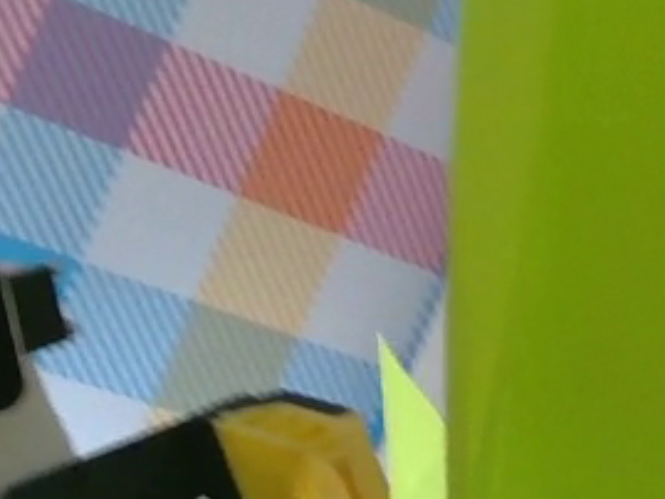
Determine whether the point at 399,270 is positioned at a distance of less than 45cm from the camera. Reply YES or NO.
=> NO.
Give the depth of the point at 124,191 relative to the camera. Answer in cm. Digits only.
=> 73
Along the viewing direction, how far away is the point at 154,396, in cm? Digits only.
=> 77
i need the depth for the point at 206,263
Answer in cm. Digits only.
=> 76
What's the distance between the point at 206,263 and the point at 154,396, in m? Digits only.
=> 0.11
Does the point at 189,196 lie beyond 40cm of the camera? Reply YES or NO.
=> YES.
